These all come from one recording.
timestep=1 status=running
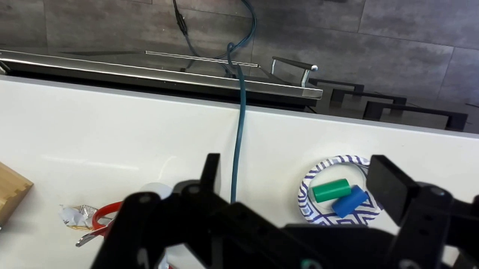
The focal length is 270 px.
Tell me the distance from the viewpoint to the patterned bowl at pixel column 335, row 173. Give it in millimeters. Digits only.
482

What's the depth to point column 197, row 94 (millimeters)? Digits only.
495

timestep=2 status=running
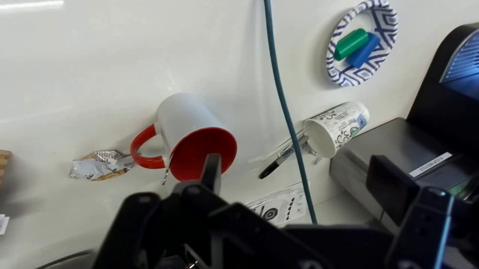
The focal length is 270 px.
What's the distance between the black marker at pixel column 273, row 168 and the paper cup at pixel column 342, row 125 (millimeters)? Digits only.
166

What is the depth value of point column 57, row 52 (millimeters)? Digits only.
309

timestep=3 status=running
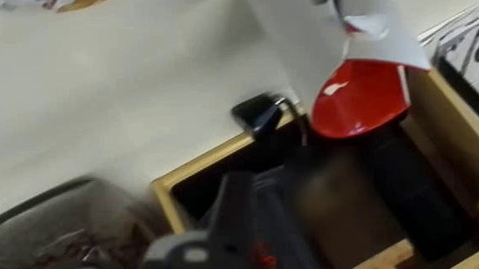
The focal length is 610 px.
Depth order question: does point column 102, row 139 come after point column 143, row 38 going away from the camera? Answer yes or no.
yes

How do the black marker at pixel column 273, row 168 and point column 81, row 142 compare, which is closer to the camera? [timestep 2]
point column 81, row 142

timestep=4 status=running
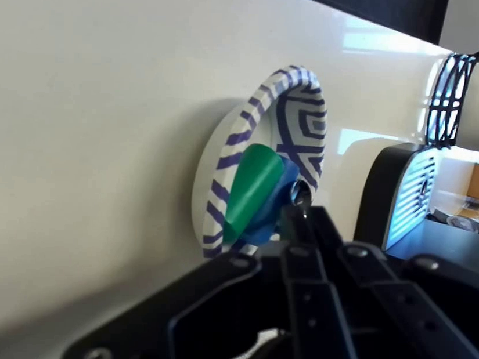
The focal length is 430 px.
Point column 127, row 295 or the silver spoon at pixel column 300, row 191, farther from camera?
silver spoon at pixel column 300, row 191

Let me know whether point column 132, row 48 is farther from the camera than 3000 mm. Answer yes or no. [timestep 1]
no

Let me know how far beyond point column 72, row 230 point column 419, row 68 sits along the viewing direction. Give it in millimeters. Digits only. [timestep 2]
178

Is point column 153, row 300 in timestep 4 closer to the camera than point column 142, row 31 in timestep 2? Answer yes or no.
yes

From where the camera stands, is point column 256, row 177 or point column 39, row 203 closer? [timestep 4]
point column 39, row 203

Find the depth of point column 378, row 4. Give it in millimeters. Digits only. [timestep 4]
2906

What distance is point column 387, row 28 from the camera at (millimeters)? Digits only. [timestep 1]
1173

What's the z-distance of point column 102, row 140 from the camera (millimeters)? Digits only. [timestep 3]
446

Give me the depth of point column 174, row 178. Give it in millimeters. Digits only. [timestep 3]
508

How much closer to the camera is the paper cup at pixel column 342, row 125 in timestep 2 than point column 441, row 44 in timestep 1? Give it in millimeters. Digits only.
666

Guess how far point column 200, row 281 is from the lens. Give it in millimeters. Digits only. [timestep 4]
110

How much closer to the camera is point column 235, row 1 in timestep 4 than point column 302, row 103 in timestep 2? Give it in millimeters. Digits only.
282

